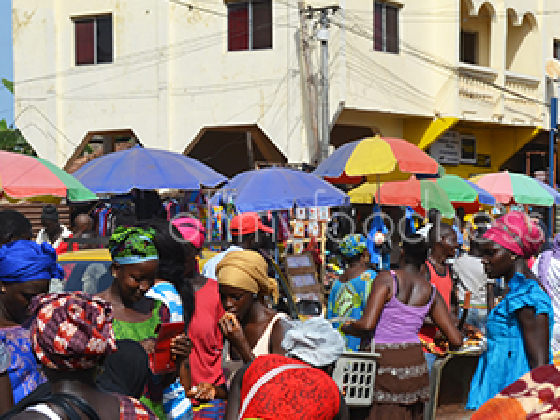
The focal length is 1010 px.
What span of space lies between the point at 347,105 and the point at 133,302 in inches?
721

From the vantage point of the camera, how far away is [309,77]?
899 inches

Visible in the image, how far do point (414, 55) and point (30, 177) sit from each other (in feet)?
55.6

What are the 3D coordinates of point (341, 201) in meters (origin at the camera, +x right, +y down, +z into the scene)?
(0.79, -0.11, 12.81)

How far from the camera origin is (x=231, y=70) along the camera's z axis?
23.9m

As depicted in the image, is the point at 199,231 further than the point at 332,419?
Yes

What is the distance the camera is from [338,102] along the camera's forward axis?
22.9 meters

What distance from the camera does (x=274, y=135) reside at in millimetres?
23403

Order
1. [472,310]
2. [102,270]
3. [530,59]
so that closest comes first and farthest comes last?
[102,270]
[472,310]
[530,59]

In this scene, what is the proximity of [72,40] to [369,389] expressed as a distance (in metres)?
21.5

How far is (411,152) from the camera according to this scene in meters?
12.0

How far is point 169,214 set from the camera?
724 inches

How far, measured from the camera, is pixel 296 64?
23.0 meters

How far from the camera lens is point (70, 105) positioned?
1039 inches

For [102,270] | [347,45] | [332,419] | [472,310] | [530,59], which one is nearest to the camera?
[332,419]

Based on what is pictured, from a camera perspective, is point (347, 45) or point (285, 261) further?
point (347, 45)

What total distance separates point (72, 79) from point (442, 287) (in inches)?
768

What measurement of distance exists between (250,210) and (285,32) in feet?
37.2

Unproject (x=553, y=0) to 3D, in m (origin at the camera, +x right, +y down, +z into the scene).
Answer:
(7.88, -6.04, 28.75)

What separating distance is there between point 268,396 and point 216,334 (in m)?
2.81

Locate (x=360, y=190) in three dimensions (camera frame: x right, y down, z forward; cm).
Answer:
(124, -30, 1549)

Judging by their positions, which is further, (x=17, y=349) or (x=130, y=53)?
(x=130, y=53)

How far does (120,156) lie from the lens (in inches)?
426
